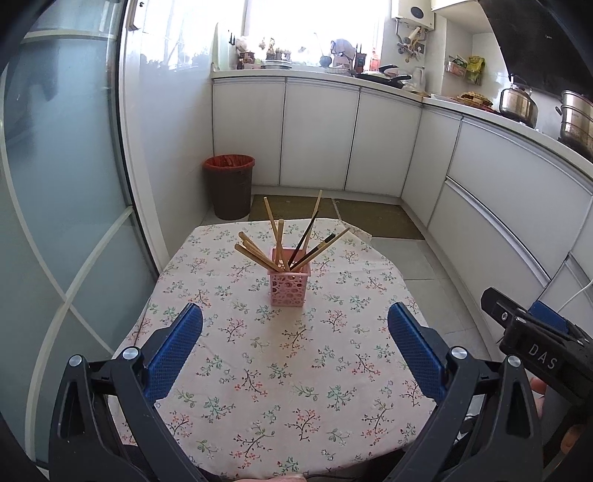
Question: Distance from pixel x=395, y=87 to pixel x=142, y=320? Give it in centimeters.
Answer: 158.7

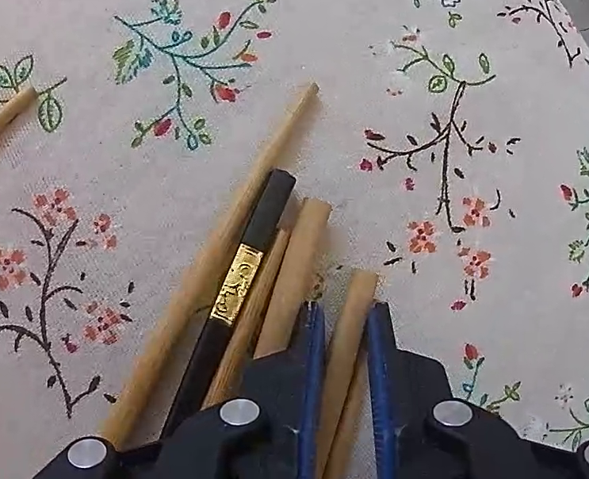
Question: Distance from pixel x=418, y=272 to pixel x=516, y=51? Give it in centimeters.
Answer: 8.9

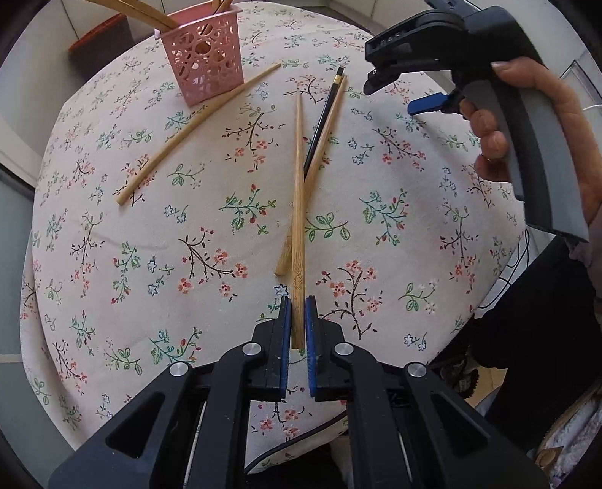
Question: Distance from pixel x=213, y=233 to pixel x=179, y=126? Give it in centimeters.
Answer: 12.9

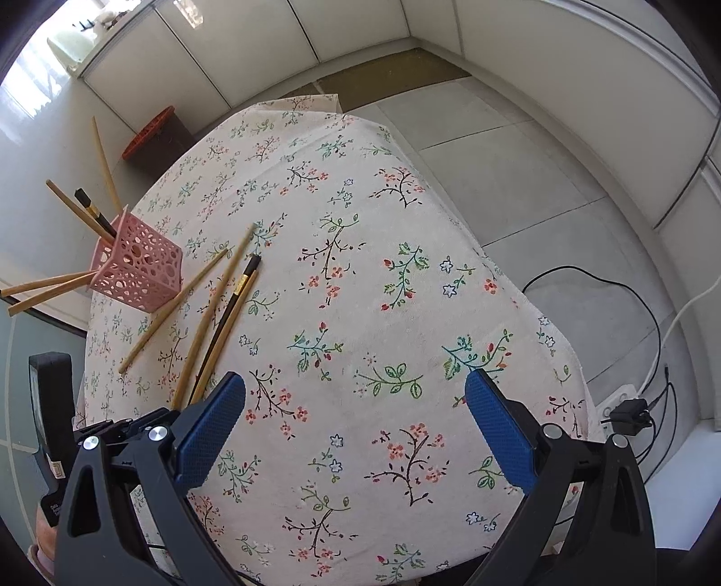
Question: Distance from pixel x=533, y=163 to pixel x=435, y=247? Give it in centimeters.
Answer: 52.3

